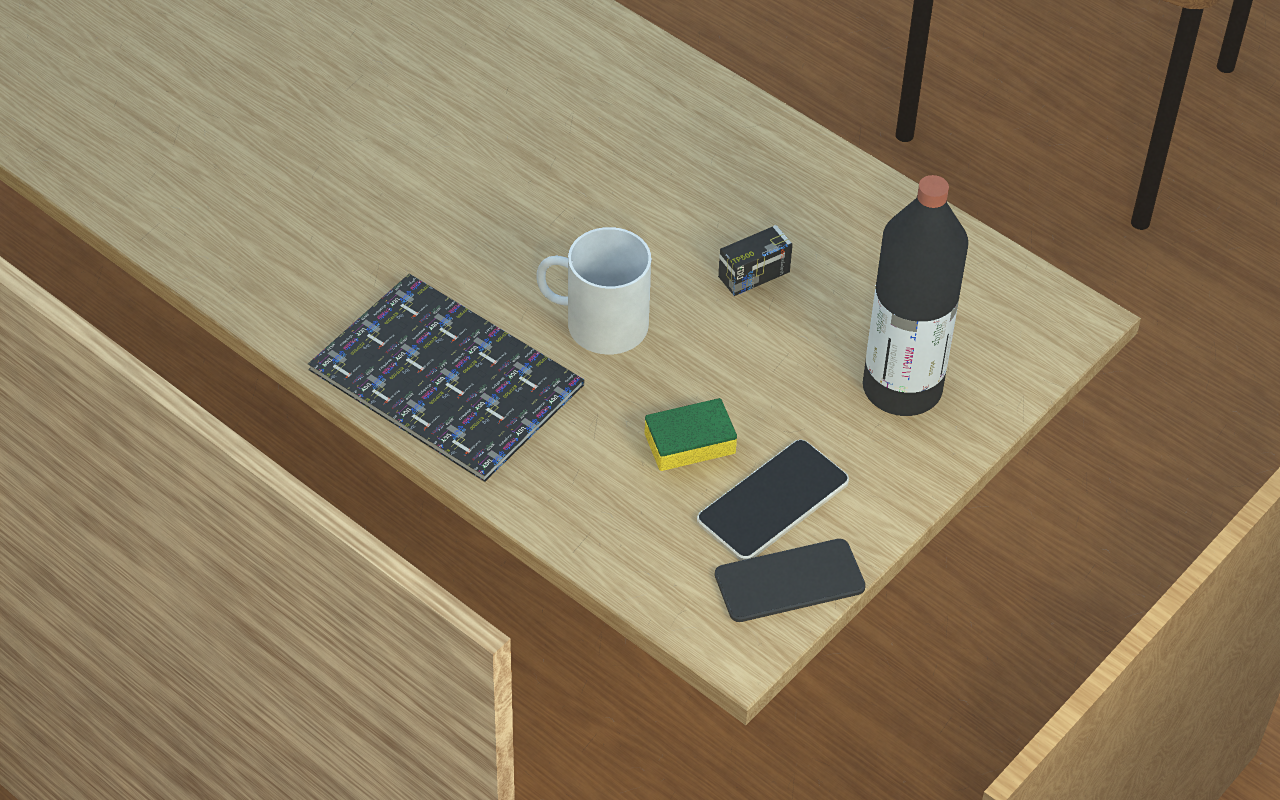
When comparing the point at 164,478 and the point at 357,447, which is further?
the point at 357,447

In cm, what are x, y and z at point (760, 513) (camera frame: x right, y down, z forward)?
(12.6, 11.8, 275.3)

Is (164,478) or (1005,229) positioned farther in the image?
(1005,229)

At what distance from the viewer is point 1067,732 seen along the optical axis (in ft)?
7.919

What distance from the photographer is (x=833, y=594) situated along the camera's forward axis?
268.9cm

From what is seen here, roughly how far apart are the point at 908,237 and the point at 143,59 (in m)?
1.039

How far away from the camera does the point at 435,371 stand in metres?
2.862

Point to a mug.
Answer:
(604, 289)

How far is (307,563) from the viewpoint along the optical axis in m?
2.170

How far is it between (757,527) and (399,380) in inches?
16.81

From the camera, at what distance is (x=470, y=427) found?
110.78 inches

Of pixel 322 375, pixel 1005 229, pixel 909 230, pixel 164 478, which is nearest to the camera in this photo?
pixel 164 478

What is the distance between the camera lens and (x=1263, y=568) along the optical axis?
271.9 centimetres

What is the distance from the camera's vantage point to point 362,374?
2.857 meters

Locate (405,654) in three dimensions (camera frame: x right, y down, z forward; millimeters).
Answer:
(-191, 207, 2144)

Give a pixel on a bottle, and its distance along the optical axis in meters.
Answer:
(915, 303), 2.711 meters

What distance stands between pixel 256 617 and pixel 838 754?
3.832 feet

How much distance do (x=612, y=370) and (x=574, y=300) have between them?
8.9 centimetres

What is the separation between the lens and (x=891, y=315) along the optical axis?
8.993ft
